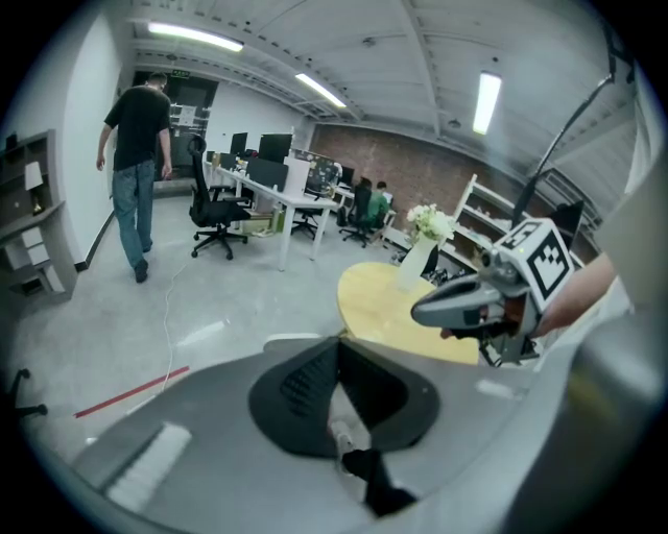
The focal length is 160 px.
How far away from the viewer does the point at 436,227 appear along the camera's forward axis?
46.7 cm

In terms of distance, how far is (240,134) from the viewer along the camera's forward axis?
170.1 cm

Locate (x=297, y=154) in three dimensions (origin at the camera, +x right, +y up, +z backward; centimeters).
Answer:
(-31.9, 90.7, -120.1)

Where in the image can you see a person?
(136,156)

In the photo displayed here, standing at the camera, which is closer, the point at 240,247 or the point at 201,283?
the point at 201,283

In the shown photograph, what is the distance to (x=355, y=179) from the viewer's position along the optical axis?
3920mm

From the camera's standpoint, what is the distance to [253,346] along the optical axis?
2.836 ft

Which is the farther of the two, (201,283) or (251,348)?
(201,283)

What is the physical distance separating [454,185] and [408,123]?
70.04 inches

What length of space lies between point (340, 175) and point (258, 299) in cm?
218.2

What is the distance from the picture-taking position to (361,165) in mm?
3721

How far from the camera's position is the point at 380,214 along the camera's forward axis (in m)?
2.814

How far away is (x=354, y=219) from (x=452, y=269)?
2.406m

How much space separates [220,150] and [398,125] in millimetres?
4206

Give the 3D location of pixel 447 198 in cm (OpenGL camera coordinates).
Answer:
(241.4, 130.7, -284.5)

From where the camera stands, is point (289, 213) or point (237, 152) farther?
point (237, 152)

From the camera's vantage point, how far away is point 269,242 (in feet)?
6.619

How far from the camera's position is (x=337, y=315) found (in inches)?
52.72
